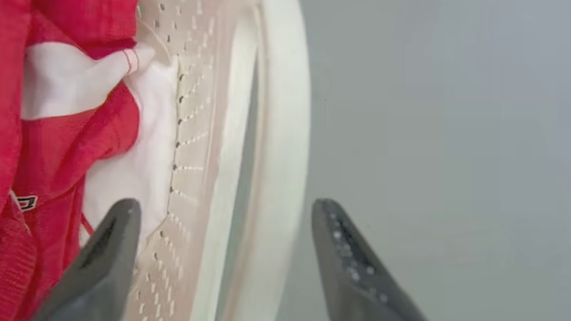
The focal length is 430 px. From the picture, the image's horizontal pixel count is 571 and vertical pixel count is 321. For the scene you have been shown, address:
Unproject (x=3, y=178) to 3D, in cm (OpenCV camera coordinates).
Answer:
(-12.2, 0.8, 17.2)

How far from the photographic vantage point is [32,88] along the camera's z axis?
0.19 metres

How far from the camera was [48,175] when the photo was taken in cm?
19.4

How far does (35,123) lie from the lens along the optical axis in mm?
193

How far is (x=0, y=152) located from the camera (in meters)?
0.17

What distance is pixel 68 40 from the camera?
198 millimetres

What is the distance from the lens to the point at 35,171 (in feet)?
0.63

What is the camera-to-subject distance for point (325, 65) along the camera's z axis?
0.977 ft

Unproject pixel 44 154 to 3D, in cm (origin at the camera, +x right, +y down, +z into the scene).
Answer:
(-11.5, -0.3, 19.4)

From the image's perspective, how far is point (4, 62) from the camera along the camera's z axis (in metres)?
0.18

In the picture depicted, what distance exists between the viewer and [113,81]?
207mm
